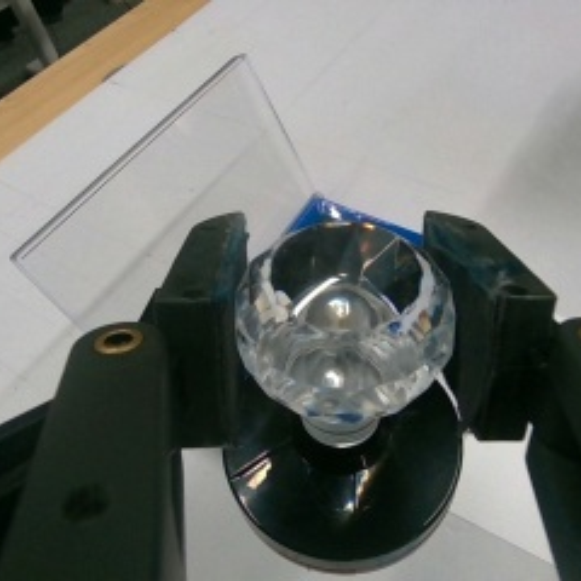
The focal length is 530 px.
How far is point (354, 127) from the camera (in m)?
0.347
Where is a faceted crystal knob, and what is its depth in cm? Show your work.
Position in the image: (344, 303)
Opposite edges: (271, 250), (417, 396)
Apparent span = √((417 − 271)² + (396 − 250)²) = 206 px
Physical span ≈ 3.6 cm
Depth = focal length × physical span / apparent span = 530 × 3.6 / 206 = 9.3 cm
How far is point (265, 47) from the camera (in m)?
0.414
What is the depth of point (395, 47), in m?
0.399
